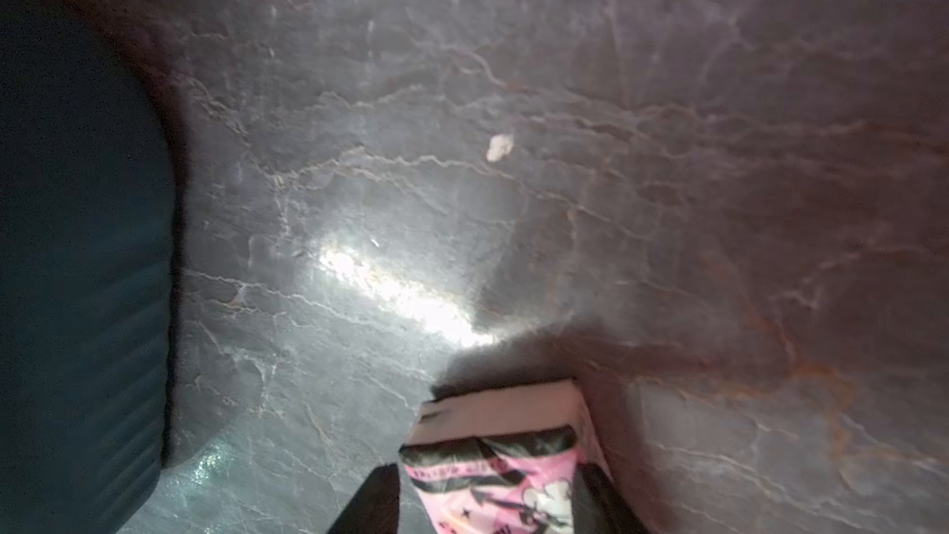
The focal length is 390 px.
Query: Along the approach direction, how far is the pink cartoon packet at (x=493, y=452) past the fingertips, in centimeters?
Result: 1.0 cm
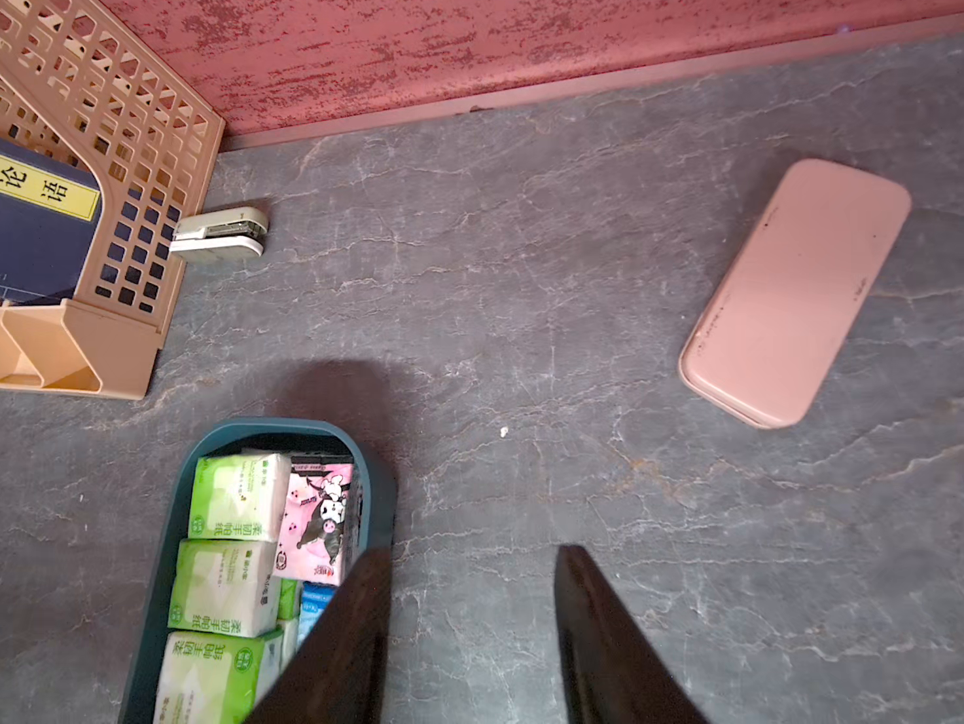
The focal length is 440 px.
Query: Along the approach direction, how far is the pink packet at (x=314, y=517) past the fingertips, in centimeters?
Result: 14.1 cm
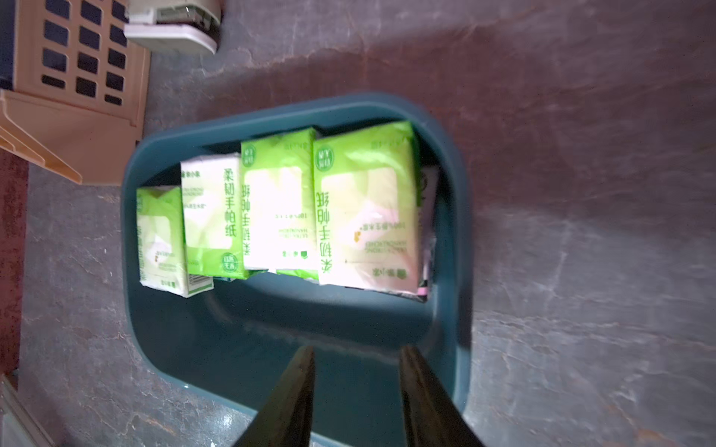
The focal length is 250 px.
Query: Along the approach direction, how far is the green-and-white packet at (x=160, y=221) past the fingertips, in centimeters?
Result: 9.5 cm
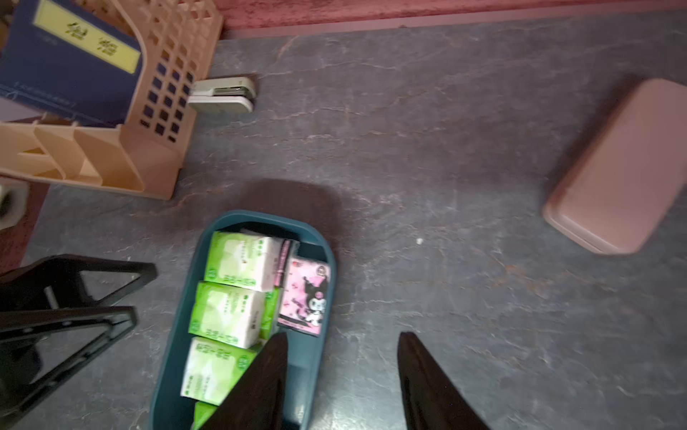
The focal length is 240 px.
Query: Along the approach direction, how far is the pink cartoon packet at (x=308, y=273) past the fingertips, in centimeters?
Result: 14.9 cm
